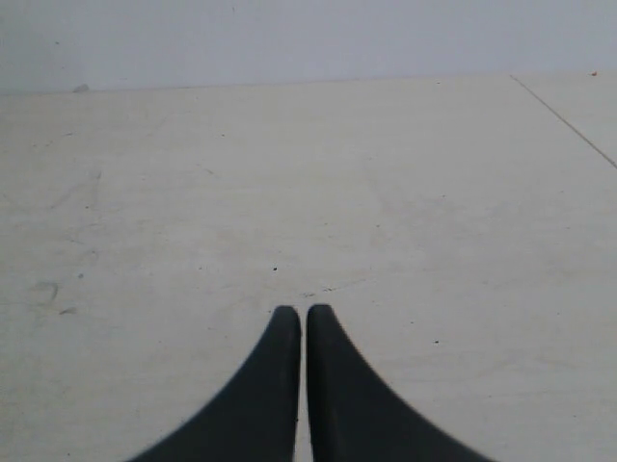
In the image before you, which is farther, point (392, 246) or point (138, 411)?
point (392, 246)

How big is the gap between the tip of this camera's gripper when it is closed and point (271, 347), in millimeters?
28

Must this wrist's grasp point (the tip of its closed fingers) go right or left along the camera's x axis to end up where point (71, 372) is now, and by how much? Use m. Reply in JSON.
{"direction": "left", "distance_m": 0.145}

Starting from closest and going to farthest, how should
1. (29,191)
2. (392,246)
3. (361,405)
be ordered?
(361,405) < (392,246) < (29,191)

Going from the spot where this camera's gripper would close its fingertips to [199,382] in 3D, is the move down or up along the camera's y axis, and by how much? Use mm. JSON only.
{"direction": "down", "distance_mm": 72}

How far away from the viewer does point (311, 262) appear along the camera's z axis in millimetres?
373

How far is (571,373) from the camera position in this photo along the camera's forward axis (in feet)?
0.959

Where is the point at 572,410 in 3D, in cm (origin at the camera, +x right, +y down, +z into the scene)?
(15.1, 11.4, 27.3)

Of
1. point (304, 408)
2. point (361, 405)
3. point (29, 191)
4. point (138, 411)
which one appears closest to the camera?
point (361, 405)

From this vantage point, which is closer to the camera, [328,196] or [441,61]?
[328,196]

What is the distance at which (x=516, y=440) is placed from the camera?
0.852ft

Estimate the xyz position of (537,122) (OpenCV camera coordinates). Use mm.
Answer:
(270, -105, 563)

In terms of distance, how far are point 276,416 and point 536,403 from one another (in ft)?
0.852

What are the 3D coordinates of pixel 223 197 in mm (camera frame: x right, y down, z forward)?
(-79, -13, 445)

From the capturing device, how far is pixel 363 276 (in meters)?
0.360

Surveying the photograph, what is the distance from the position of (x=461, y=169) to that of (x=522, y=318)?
19.2 cm

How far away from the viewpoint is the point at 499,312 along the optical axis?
1.088 ft

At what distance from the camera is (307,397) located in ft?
0.346

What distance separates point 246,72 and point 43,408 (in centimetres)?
48.6

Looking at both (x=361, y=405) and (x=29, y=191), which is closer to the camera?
(x=361, y=405)

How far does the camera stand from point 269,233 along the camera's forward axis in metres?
0.402

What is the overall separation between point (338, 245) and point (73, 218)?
0.236m

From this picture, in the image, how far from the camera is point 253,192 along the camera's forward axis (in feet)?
1.482

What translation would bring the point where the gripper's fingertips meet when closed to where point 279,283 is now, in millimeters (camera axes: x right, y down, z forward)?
(-20, 22, 235)

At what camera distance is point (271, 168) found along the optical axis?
48.6 centimetres

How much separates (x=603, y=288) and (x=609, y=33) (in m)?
0.475

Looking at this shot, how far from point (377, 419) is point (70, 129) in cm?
58.1
